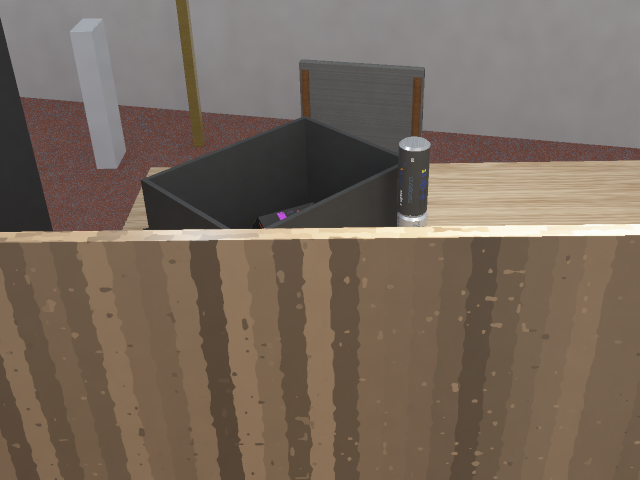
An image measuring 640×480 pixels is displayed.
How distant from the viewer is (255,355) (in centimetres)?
81.4

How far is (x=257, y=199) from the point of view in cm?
160.1

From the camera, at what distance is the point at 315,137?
1604 mm

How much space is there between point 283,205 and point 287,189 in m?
0.04

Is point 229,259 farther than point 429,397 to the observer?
No

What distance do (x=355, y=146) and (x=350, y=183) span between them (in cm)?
8.9

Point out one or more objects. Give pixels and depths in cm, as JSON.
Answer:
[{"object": "can", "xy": [413, 176], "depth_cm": 130.4}]

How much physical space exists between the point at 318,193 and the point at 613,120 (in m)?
2.65

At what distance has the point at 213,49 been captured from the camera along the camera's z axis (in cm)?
419.7

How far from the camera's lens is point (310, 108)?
2657 mm

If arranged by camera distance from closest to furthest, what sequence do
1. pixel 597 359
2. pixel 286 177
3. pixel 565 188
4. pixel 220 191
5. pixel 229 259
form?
pixel 229 259 → pixel 597 359 → pixel 220 191 → pixel 286 177 → pixel 565 188

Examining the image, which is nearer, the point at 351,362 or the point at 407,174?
the point at 351,362

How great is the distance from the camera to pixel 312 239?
0.73 m

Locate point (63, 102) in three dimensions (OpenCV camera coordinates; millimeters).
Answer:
(-1530, -820, 4602)

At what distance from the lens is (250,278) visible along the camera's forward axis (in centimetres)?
76.1

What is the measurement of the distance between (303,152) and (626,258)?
982 mm

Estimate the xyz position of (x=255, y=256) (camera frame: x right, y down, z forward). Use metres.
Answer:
(-0.062, 0.016, 0.747)

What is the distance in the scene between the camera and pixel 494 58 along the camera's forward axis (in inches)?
150.60
